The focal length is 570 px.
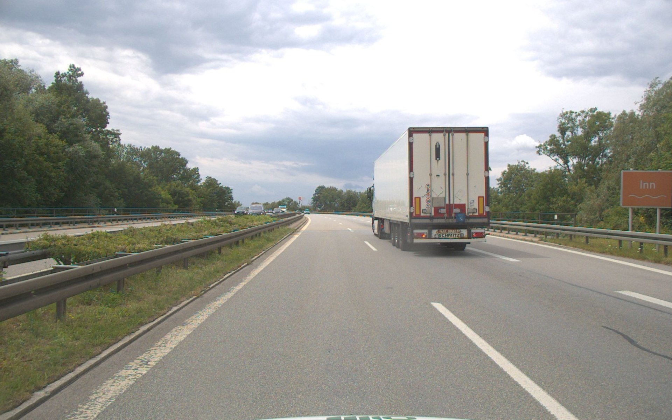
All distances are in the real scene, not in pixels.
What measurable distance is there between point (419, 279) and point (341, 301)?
3.53m

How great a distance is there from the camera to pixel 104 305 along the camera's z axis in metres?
7.95

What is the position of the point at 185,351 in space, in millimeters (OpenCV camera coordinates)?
(-1760, 1560, 6389)

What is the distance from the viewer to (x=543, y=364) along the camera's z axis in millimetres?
5905

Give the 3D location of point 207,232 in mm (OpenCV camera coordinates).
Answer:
(-3899, 729, 16402)

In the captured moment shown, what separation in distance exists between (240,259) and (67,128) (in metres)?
44.1

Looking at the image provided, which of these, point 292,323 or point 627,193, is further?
point 627,193

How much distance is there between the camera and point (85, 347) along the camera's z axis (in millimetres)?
5919

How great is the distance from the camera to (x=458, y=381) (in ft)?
17.3

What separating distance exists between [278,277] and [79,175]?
48.0m

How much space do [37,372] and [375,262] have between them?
41.4ft

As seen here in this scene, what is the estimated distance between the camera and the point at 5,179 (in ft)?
119

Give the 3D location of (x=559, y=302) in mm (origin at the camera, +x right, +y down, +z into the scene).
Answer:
(3724, 1565, 9633)

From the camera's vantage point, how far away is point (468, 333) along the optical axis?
7.28 m

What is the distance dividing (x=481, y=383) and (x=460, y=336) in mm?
1946

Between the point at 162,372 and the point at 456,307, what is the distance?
5302mm

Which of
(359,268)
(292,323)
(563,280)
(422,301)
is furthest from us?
(359,268)

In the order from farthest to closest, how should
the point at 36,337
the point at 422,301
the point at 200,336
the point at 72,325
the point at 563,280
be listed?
1. the point at 563,280
2. the point at 422,301
3. the point at 200,336
4. the point at 72,325
5. the point at 36,337

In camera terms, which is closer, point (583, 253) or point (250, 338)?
point (250, 338)

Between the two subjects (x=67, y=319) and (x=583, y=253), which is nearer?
(x=67, y=319)

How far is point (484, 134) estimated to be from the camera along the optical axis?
1714cm

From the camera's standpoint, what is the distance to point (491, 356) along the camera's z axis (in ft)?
20.4

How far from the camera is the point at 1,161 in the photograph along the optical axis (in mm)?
37580
